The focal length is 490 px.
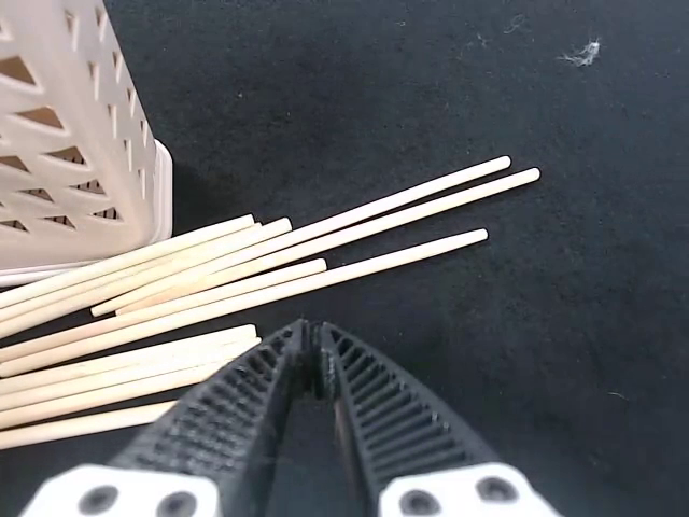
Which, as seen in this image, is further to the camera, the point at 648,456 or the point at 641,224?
the point at 641,224

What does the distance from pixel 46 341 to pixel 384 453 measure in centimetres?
15.1

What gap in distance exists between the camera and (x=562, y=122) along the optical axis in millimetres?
233

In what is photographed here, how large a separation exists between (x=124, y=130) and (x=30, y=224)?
0.047 metres

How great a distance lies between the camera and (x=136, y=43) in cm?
26.1

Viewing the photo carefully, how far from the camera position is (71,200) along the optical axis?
0.163 meters

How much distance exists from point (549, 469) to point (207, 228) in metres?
0.155

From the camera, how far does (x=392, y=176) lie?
0.724 ft

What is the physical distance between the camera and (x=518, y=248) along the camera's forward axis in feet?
0.669

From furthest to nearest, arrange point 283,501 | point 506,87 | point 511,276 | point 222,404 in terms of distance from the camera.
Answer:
1. point 506,87
2. point 511,276
3. point 283,501
4. point 222,404

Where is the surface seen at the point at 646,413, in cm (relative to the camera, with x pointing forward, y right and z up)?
(17.4, 10.9, -5.7)

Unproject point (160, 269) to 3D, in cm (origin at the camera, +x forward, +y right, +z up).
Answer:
(19.4, -7.0, -0.7)

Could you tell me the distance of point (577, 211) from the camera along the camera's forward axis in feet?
0.692

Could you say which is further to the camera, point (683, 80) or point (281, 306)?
point (683, 80)

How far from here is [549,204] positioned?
0.213 m

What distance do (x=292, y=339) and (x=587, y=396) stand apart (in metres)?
0.117

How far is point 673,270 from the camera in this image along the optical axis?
0.649 ft

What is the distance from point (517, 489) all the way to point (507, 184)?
16.0cm

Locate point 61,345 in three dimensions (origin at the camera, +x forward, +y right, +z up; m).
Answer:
(0.183, -0.103, -0.035)

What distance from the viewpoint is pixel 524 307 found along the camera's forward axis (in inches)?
7.59

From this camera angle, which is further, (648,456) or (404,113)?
(404,113)

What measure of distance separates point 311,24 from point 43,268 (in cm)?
18.0

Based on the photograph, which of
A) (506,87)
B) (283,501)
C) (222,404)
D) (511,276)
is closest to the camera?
(222,404)
